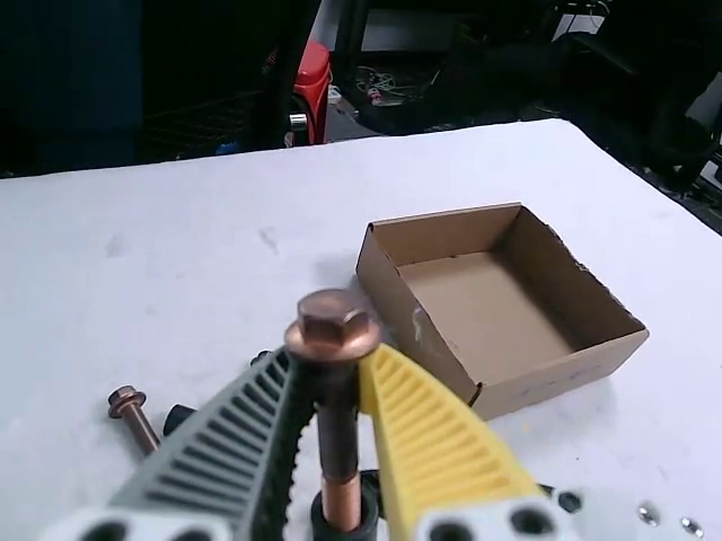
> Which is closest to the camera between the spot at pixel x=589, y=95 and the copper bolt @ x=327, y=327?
Closer: the copper bolt @ x=327, y=327
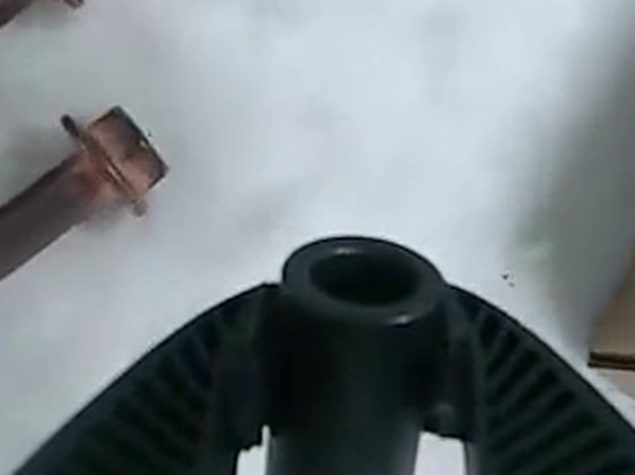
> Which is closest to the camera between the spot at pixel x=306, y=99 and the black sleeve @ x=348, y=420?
Closer: the black sleeve @ x=348, y=420
